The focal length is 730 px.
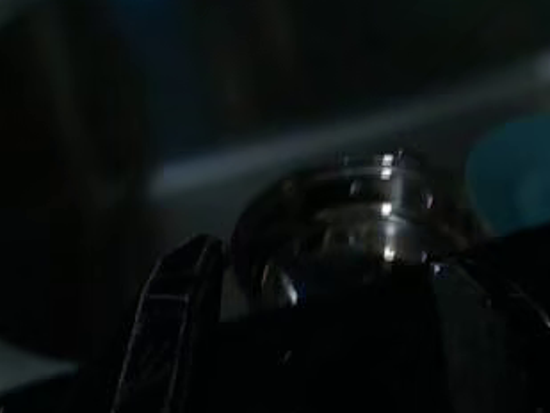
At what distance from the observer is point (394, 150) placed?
1.890 feet

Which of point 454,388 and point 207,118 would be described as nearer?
point 454,388

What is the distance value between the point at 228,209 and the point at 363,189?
118mm

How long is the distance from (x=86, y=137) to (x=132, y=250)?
87 millimetres

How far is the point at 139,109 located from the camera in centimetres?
53.2

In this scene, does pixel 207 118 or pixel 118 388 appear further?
pixel 207 118

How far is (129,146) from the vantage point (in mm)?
539

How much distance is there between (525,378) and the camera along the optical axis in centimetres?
7.7

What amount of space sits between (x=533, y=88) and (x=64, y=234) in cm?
39.2

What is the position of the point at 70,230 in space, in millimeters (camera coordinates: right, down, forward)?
(-136, 16, 482)

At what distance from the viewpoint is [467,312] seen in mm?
95

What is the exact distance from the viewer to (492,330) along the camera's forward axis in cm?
8.7

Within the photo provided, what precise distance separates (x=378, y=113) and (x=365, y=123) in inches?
0.55

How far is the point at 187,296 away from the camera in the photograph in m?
0.092

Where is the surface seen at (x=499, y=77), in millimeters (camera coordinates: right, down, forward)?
(188, -108, 596)

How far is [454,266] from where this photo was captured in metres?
0.104

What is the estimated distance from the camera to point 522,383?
7.7cm

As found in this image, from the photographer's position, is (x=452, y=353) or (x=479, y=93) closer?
(x=452, y=353)

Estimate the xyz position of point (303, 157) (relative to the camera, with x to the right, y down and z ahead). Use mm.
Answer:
(23, -40, 578)

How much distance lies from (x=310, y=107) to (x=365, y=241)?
0.146 m

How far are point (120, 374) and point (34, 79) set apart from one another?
1.375 feet
